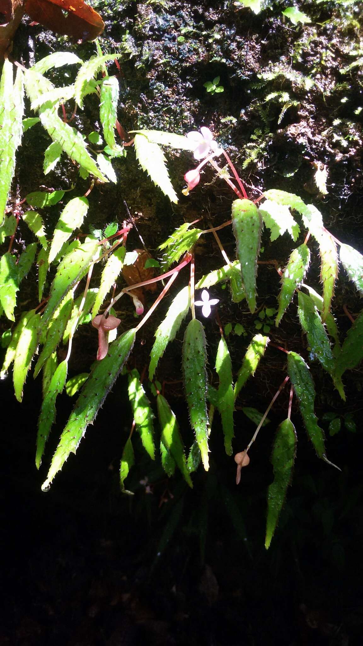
Q: How long would the elongated lance-shaped leaf at pixel column 91, row 400 be if I held it up to a ruler in centimetres? Just the number.
A: 7.3
Q: Estimate how far from the lens the elongated lance-shaped leaf at pixel column 91, row 400 is. I need it in centimetres. Just the number.
A: 18.3
